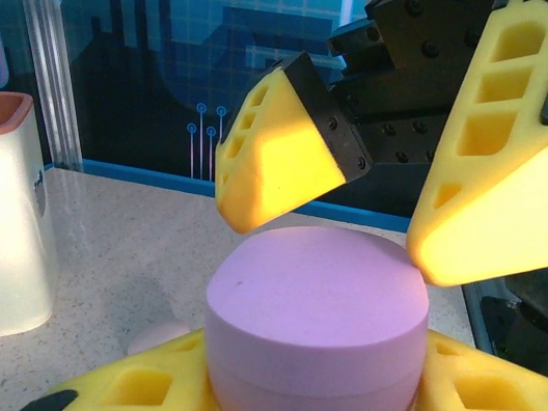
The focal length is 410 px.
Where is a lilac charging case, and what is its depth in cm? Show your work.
Location: (317, 313)
Opposite edges: (206, 340), (426, 340)
Size in the image = 426 − 206 = 220 px
Real size ≈ 3.5 cm
Distance from the camera = focal length × real size ÷ size in the image = 410 × 3.5 ÷ 220 = 6.5 cm
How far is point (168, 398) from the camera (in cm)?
6.1
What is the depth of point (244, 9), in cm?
62.3
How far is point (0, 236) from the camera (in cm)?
33.7
